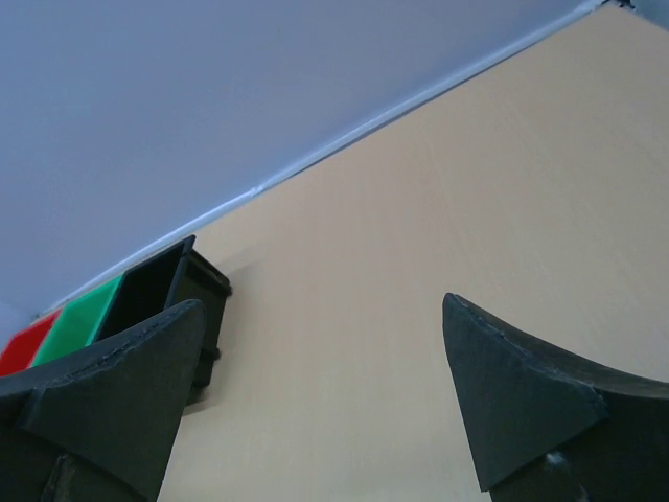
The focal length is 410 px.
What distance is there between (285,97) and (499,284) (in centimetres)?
40.2

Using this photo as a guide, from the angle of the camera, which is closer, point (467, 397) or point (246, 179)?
point (467, 397)

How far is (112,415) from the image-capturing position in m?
0.089

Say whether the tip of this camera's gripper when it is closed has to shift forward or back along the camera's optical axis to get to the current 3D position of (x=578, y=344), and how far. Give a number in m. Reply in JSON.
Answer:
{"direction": "forward", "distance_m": 0.104}

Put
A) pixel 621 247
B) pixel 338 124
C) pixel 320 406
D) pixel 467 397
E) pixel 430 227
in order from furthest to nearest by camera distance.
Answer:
pixel 338 124 → pixel 430 227 → pixel 320 406 → pixel 621 247 → pixel 467 397

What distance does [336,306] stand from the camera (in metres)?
0.390

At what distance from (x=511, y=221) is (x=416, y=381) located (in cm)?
15.5

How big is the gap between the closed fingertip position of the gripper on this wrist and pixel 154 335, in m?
0.059

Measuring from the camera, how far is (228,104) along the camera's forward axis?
57.5 centimetres

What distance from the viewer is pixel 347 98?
0.572m

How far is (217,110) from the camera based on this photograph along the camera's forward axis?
0.581 meters

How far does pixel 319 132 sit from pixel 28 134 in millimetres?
427

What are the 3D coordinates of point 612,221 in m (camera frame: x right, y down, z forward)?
(0.197, -0.023, 0.293)

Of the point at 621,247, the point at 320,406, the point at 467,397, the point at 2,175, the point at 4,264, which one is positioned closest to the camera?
the point at 467,397

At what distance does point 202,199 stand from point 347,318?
1.391ft

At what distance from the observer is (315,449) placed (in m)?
0.307

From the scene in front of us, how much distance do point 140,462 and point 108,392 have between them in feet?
0.085

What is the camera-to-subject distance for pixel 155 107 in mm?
575

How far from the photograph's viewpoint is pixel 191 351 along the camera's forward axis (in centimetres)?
13.6

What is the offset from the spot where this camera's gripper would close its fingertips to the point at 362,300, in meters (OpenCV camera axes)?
(0.028, 0.023, 0.228)

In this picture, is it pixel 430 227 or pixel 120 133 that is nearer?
pixel 430 227

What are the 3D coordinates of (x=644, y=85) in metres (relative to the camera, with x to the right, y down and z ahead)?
(0.269, -0.147, 0.356)

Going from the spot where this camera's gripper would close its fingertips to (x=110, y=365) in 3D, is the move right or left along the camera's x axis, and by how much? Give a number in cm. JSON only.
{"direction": "left", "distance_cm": 4.3}

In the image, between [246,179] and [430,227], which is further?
[246,179]

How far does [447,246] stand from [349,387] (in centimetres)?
14.7

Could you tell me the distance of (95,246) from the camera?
76.6 cm

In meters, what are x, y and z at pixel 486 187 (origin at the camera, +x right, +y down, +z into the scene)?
(0.139, -0.061, 0.382)
